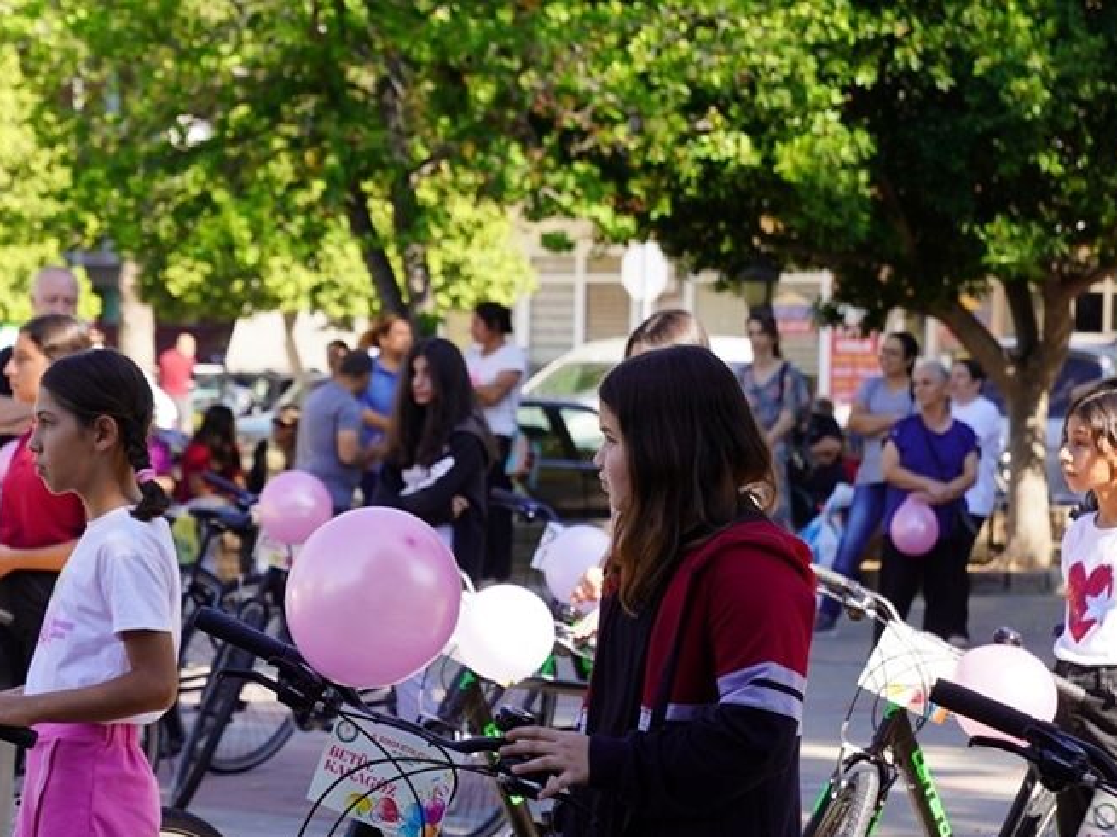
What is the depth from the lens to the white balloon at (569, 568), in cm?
854.7
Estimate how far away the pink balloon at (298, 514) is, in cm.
1121.9
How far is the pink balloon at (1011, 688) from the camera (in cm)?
665.2
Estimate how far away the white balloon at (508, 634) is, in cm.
729.7
